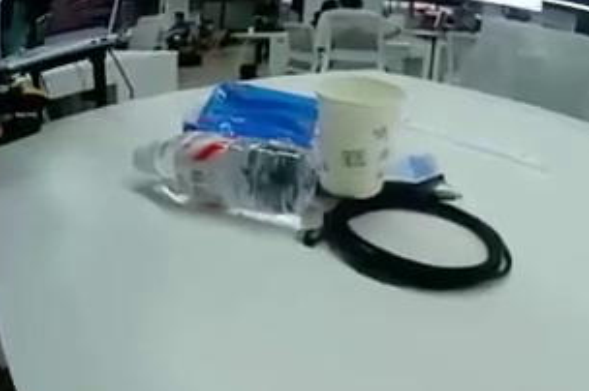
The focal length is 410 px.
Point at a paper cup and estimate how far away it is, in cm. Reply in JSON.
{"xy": [359, 109], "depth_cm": 28.1}
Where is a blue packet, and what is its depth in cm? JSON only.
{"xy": [239, 109], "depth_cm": 38.6}
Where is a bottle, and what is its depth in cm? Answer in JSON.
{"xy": [235, 173], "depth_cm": 30.6}
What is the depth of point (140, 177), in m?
0.39
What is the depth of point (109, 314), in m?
0.21
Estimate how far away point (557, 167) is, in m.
0.56
